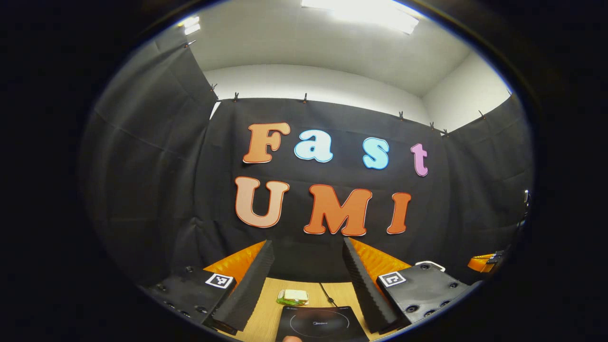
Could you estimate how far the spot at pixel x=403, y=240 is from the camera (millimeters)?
714
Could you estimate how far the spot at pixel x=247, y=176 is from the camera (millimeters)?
817
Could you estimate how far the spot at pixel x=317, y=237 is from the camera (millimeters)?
729
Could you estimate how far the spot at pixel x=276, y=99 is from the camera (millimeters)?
1001
